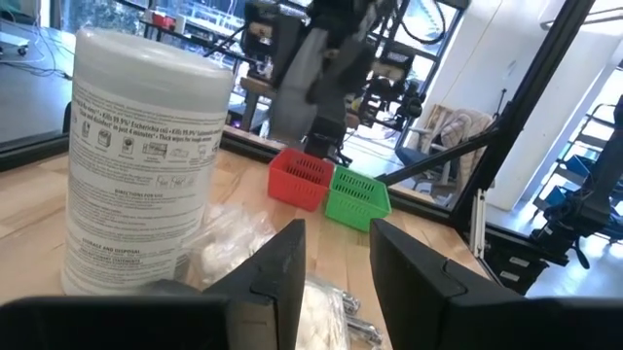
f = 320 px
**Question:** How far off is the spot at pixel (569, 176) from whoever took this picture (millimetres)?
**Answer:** approx. 3778 mm

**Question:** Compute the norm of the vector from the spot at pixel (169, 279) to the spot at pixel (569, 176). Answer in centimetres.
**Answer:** approx. 476.9 cm

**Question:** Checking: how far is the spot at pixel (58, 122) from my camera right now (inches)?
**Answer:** approx. 97.4 in

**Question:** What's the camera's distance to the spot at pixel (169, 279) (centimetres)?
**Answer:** approx. 27.3 cm

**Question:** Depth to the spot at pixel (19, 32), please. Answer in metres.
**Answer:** approx. 3.703 m

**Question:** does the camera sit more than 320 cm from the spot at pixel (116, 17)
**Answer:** yes

